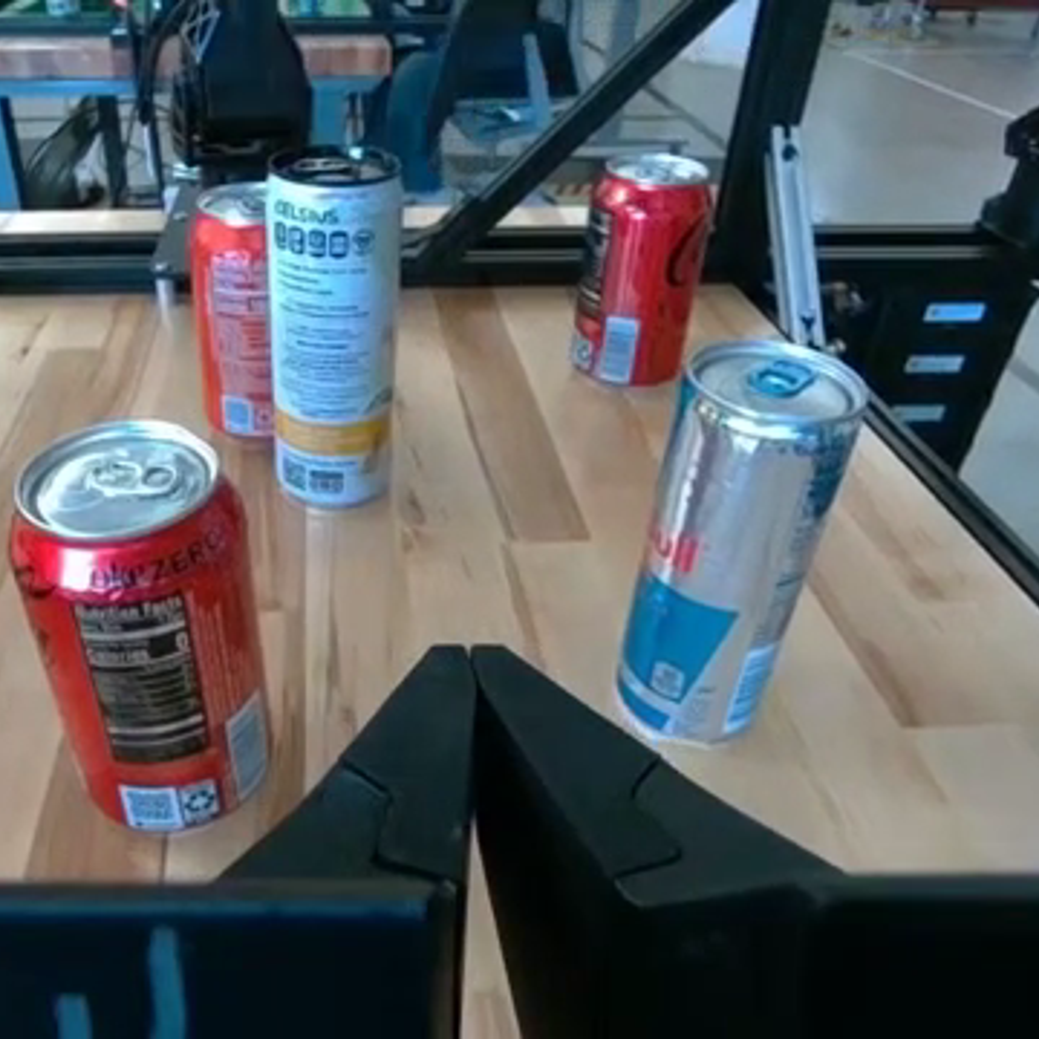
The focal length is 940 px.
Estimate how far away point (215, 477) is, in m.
0.253
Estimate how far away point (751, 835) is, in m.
0.063
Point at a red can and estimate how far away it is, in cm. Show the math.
Position in the image: (653, 200)
Opposite edges: (619, 381), (661, 154)
Size in pixels = sqrt((661 - 619)**2 + (381 - 154)**2) = 231 px
Real size ~ 12.4 cm
Depth = focal length * real size / size in pixels = 940 * 12.4 / 231 = 50.5 cm
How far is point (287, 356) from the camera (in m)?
0.416
